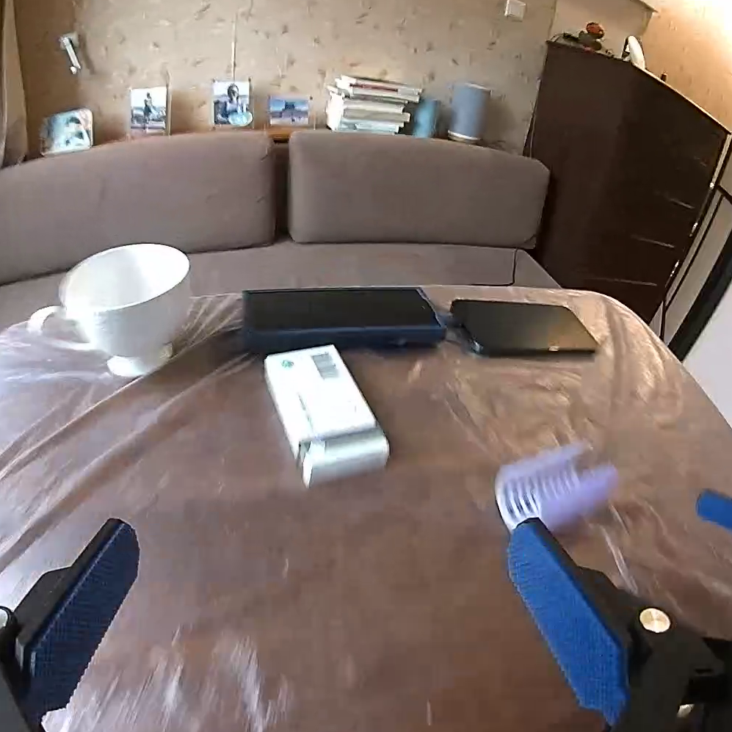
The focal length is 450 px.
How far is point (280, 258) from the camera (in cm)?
130.3
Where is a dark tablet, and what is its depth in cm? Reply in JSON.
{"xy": [498, 327], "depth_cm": 34.7}
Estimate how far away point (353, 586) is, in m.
0.199
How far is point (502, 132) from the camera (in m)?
1.534
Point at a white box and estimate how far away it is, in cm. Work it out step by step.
Position in the image: (330, 426)
Edges: (283, 426), (363, 397)
Apparent span = √((363 - 283)² + (426 - 397)²) = 85 px
True span ≈ 5.0 cm
Depth = focal length × true span / apparent span = 450 × 5.0 / 85 = 26.5 cm
